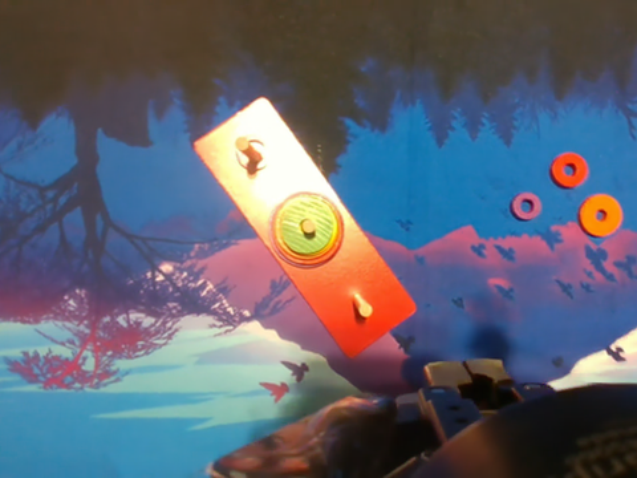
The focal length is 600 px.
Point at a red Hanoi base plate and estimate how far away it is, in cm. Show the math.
Location: (259, 161)
Edges: (228, 121), (384, 333)
Span in the image = √((384 - 228)² + (333 - 121)²) = 263 px
Actual span ≈ 18.0 cm
Depth = focal length × actual span / span in the image = 600 × 18.0 / 263 = 41.1 cm
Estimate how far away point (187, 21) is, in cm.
40.9
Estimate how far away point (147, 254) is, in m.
0.41
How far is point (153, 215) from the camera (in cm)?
40.7
